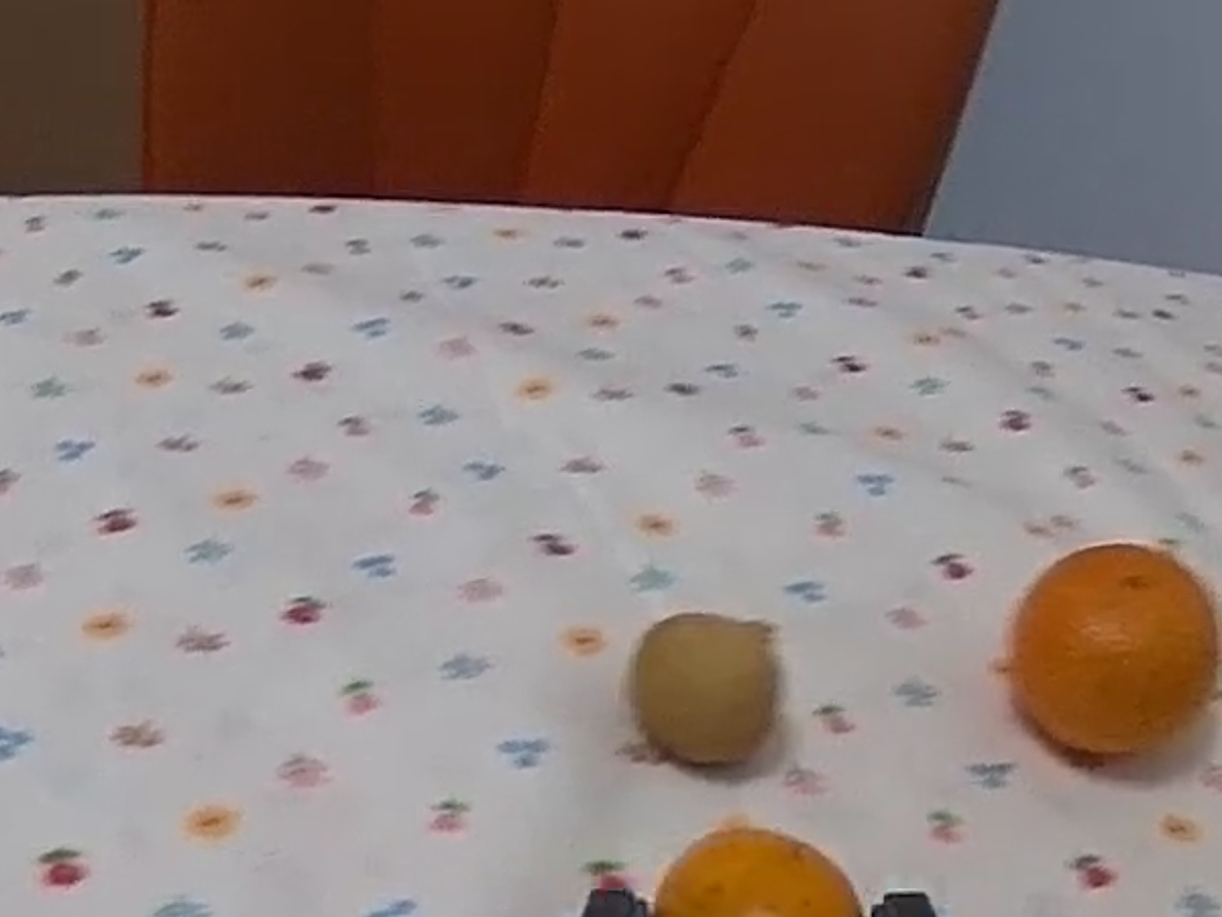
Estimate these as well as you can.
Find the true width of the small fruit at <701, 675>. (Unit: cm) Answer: 2.7 cm.
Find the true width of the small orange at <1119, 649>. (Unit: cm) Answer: 4.2 cm.
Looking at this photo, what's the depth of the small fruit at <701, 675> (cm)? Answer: 26.4 cm.
